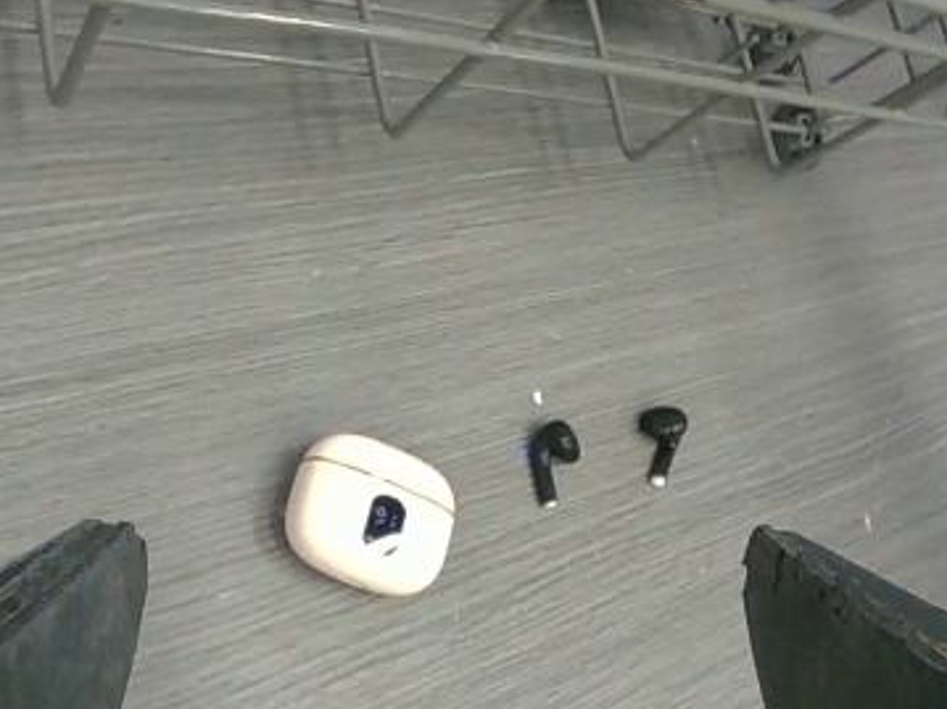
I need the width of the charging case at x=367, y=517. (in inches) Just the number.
2.0
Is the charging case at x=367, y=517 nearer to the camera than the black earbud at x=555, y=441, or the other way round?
charging case
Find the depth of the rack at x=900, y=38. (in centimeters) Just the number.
34.6
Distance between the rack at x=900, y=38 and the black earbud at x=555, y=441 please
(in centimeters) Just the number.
18.0
